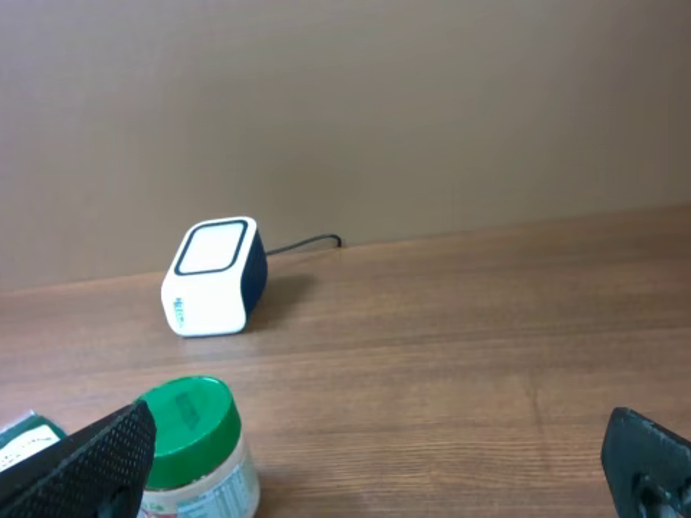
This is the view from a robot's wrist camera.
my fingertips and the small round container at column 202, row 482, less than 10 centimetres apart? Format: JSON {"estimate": false}
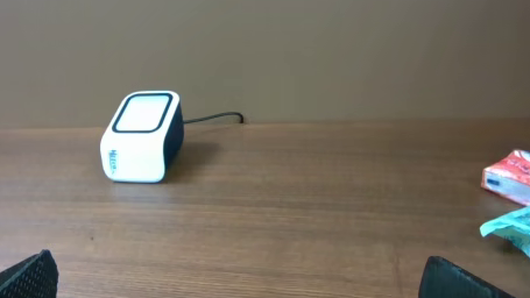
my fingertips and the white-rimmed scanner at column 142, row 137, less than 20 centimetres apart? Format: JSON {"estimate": false}
